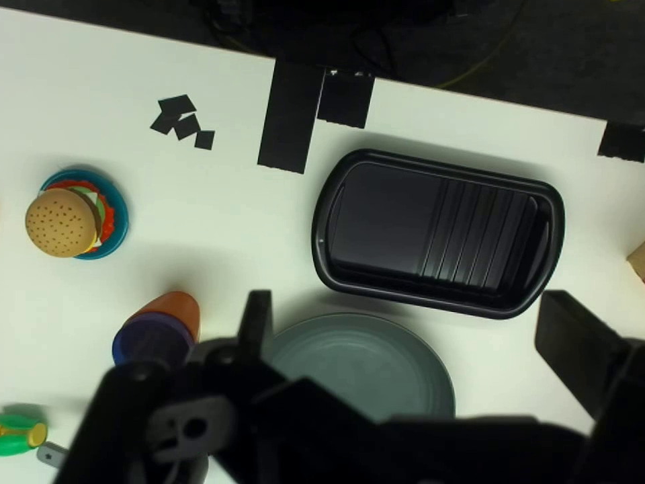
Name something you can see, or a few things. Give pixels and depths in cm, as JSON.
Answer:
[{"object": "blue saucer", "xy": [121, 218], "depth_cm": 51.6}]

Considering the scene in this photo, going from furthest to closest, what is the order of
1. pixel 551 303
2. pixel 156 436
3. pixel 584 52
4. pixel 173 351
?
1. pixel 584 52
2. pixel 173 351
3. pixel 551 303
4. pixel 156 436

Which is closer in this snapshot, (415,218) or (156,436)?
(156,436)

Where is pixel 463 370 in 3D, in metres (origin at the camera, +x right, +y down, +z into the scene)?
(0.166, 0.152, 0.588)

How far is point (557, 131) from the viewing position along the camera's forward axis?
50.8 centimetres

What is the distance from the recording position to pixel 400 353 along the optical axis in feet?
1.863

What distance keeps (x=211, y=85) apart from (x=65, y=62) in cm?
14.3

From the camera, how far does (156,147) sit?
50.3 cm

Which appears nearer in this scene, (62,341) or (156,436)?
(156,436)

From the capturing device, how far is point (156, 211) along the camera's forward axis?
20.60 inches

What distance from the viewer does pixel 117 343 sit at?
0.474 m

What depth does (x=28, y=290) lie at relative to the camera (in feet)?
1.795

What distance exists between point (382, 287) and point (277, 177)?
0.163 metres

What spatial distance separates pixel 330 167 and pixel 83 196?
9.81 inches

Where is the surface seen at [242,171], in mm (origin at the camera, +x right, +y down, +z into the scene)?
(-83, -74, 513)

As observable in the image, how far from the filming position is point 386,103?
49.6 centimetres

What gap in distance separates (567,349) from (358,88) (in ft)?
1.303

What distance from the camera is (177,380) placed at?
0.113 meters
